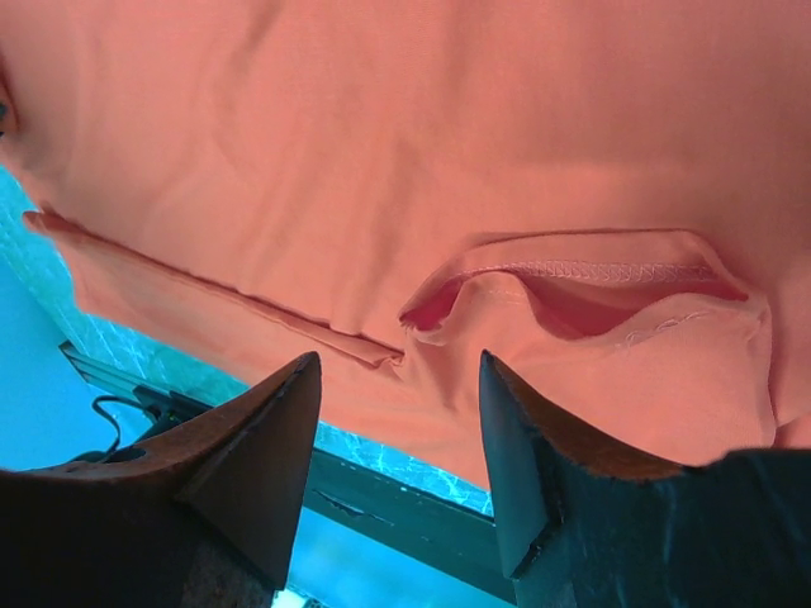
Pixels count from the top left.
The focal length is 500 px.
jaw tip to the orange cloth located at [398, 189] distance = 9.3 cm
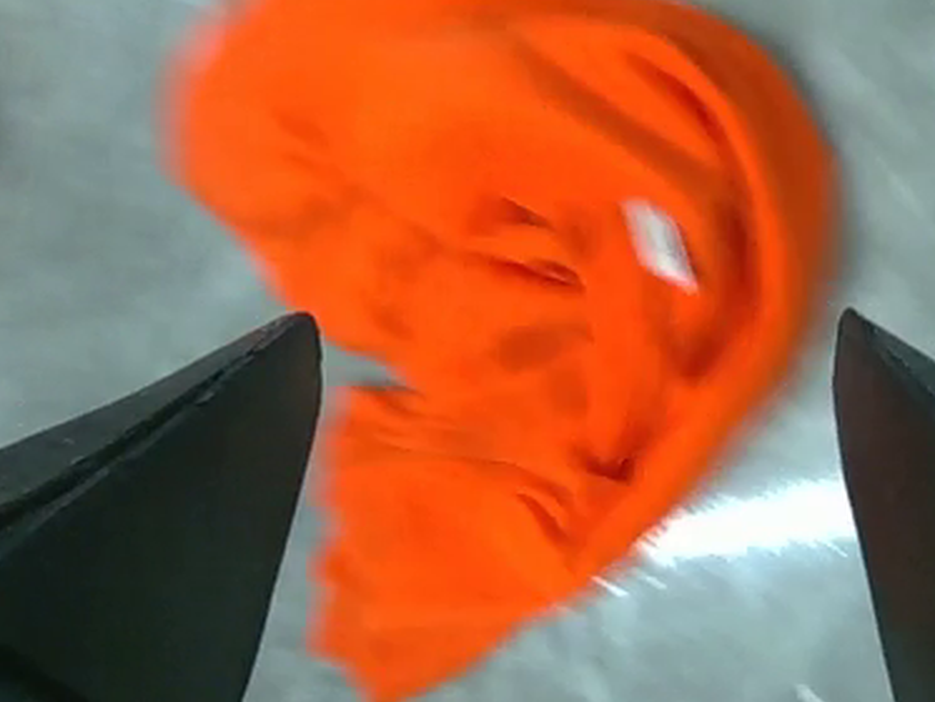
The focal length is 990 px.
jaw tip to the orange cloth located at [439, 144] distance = 22.8 cm
